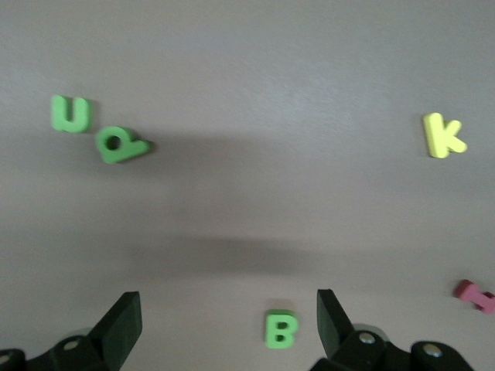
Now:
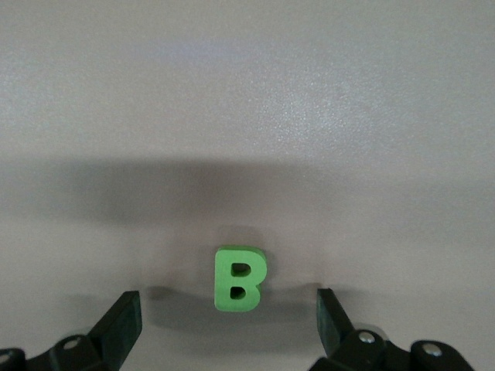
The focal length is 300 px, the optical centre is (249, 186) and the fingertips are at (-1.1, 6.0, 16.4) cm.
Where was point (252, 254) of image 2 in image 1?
[289, 316]
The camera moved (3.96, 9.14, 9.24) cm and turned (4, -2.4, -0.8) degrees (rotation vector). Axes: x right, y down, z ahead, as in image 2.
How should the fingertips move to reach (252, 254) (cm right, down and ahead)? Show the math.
In image 1: (289, 316)
Lens distortion: small
Corrected for the turn = (289, 316) rotated by (-4, 2.4, 0.8) degrees = (301, 343)
Shift in y = 343 − 254 = 89 px
Pixels from centre = 343 − 186 = 157 px
Depth = (focal length × move down − pixels from centre × move ahead) / shift = (300 × 9.14 − 157 × 9.24) / 89 = (2742 − 1450.68) / 89 = 1291.32 / 89 = 14.5 cm
Right of the camera = (x − centre x) × depth / focal length = (252 − 249) × 14.5 / 300 = 0.1 cm
Down from the camera = (y − centre y) × depth / focal length = (254 − 186) × 14.5 / 300 = 3.3 cm
Offset = (right, down, depth) − fingertips = (0.1, 3.3, 14.5) − (-1.1, 6.0, 16.4) = (1.2, -2.7, -1.9) cm
If I closed now, would that point be between the fingertips? no
